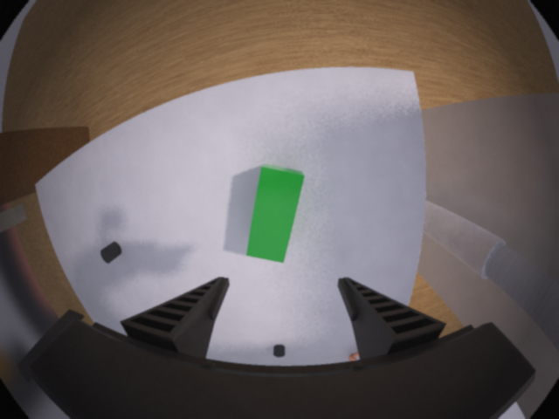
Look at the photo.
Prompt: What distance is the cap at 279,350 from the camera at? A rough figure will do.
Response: 11 in.

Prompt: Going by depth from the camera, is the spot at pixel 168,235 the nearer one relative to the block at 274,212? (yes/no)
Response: No.

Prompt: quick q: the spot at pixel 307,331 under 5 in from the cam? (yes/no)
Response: No.

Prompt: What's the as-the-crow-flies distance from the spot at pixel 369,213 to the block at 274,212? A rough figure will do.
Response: 5 in.

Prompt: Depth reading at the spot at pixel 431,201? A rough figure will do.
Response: 22 in.

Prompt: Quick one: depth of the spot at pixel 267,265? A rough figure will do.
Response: 10 in.

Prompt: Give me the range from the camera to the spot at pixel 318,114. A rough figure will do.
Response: 8 in.

